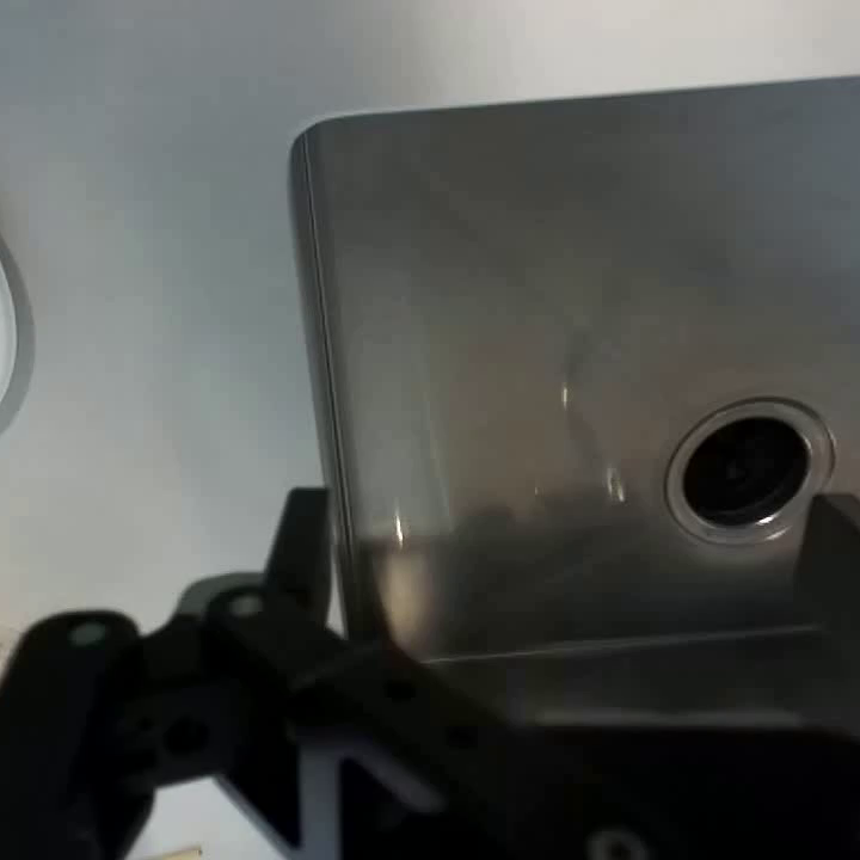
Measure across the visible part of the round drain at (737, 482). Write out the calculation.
Physical size ≈ 11.5 cm
Endpoints: (694, 534), (801, 406)
Size in the image = √((801 - 694)² + (534 - 406)²) = 167 px
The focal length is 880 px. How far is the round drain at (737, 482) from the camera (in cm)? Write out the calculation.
Distance = focal length · physical size / size in the image = 880 · 11.5 / 167 = 60.6 cm
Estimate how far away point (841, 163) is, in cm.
51.5
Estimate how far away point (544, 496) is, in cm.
61.0
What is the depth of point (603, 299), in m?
0.547
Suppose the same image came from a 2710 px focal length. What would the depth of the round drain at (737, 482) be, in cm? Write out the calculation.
Distance = focal length · physical size / size in the image = 2710 · 11.5 / 167 = 186.6 cm
